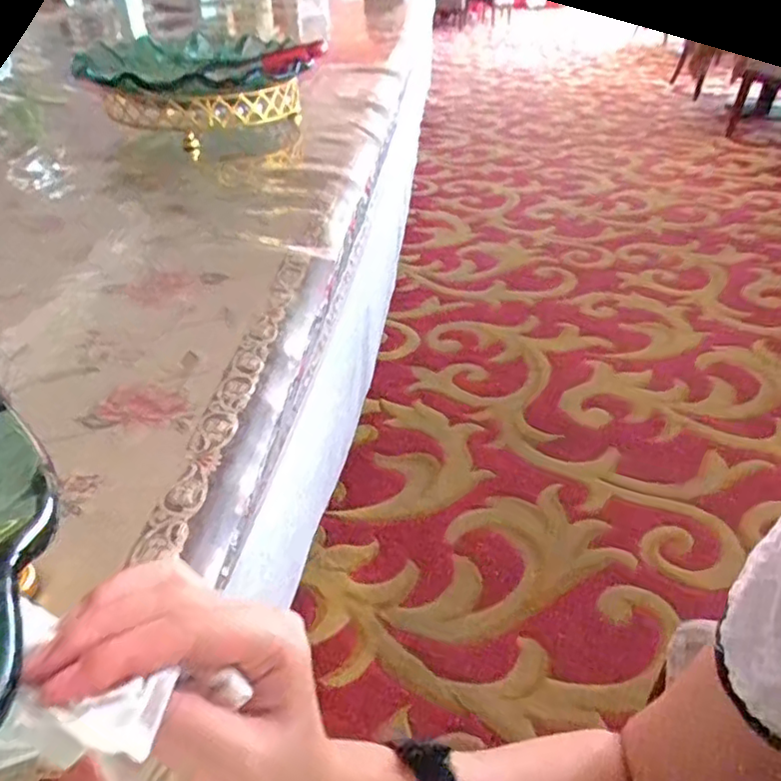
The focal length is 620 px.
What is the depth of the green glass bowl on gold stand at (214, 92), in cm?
102.6
